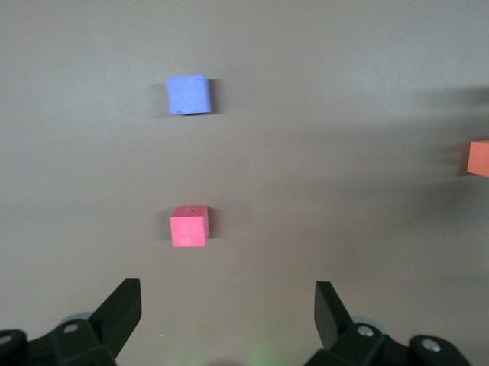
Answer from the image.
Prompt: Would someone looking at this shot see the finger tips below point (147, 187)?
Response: Yes.

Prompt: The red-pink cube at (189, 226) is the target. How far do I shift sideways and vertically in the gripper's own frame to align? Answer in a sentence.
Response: To center the red-pink cube at (189, 226) on the tool axis, the gripper moves 9.4 cm left and 4.2 cm down.

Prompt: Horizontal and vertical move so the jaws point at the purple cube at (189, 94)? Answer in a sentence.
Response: 8.4 cm left and 18.3 cm up should do it.

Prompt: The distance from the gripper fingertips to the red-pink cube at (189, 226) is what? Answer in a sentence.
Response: It's 38.1 cm.

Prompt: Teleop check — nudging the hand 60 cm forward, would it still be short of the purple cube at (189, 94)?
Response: No

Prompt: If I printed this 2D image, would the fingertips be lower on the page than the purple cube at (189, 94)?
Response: Yes.

